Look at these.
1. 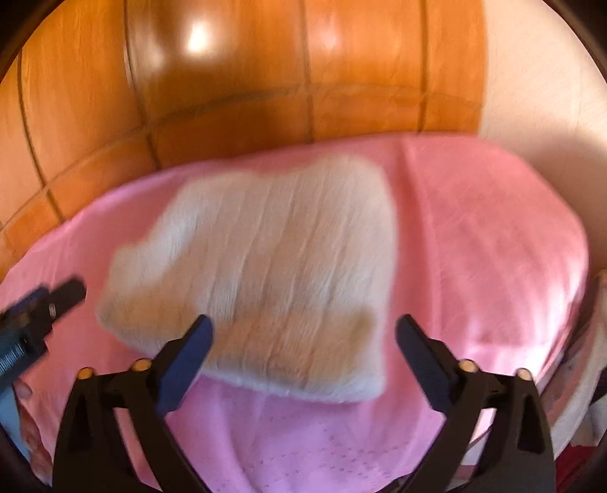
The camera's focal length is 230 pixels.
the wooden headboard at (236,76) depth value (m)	0.388
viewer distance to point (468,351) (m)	0.152
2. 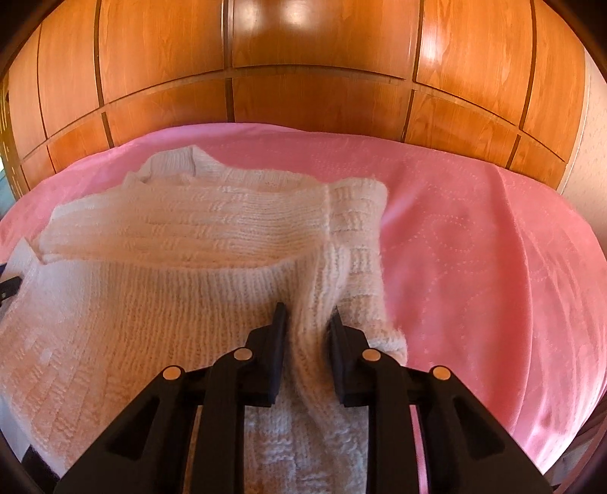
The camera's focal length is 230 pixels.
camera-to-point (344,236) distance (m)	0.137
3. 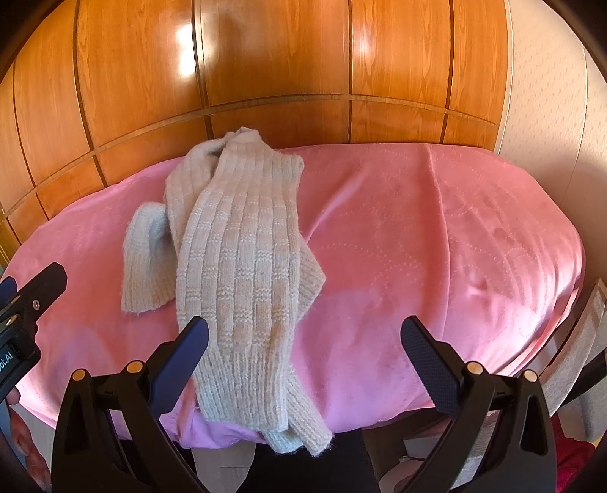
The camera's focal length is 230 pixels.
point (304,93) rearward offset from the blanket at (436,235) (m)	0.225
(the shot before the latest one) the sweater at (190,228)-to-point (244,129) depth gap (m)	0.246
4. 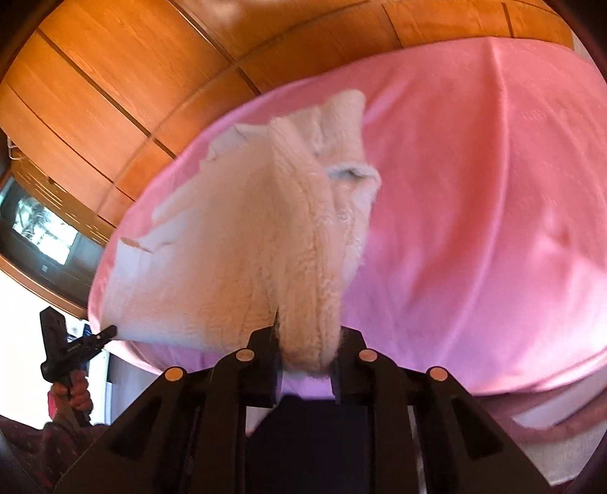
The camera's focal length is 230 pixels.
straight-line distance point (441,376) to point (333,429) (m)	0.181
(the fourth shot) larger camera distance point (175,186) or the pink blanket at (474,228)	point (175,186)
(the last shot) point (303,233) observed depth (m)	0.119
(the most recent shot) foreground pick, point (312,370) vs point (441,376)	point (441,376)
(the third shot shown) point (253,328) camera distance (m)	0.178
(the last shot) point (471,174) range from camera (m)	0.138
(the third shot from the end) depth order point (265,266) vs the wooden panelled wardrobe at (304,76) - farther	wooden panelled wardrobe at (304,76)
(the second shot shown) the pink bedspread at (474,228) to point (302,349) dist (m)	0.227
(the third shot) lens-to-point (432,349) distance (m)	0.076
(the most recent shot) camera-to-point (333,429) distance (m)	0.188
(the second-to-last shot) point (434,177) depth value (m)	0.421
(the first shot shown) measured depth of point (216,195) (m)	0.207
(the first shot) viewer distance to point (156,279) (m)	0.164
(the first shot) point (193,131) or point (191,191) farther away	point (193,131)
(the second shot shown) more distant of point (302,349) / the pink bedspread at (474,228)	pink bedspread at (474,228)
